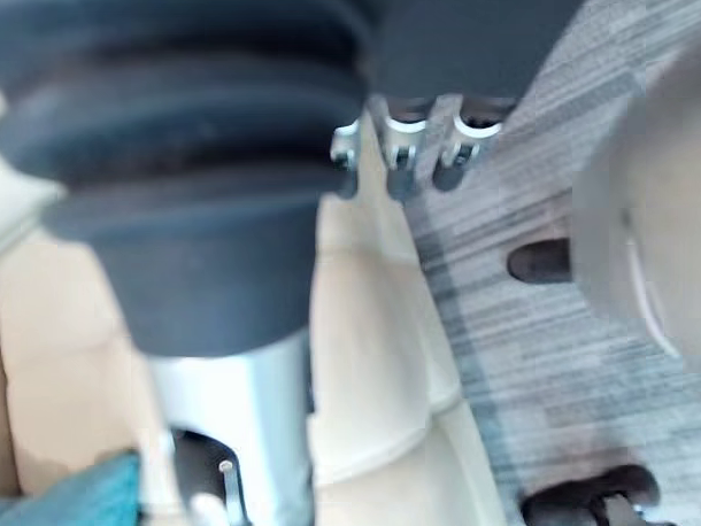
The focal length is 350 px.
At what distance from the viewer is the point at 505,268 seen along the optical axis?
21.54 inches

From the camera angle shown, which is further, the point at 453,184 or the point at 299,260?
the point at 453,184

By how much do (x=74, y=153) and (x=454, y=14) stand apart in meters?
0.052

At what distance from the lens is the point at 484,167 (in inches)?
22.67

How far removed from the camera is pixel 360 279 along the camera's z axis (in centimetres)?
30.4

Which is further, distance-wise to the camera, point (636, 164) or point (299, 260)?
point (636, 164)

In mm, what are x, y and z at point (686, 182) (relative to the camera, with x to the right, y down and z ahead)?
(156, -38, 163)

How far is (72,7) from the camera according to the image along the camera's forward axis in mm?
34

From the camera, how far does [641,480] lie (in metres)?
0.449

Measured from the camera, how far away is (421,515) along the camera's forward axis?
25.9cm

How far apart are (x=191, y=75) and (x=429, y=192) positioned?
0.604m

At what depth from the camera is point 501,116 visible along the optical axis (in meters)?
0.113

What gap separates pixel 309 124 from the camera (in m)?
0.047

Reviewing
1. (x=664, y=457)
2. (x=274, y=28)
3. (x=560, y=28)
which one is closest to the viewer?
(x=274, y=28)

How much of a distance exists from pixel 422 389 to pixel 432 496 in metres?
0.085

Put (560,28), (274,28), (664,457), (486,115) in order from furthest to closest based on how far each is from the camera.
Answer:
(664,457), (486,115), (560,28), (274,28)

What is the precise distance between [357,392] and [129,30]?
0.265m

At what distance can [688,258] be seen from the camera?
0.172 m

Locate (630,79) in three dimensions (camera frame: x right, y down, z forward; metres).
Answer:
(0.399, -0.261, 0.506)

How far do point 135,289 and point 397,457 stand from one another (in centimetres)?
27.1

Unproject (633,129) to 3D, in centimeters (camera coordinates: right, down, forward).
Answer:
(16.3, -7.7, 20.5)

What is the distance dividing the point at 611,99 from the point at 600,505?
56.7 centimetres

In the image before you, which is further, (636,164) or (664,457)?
(664,457)
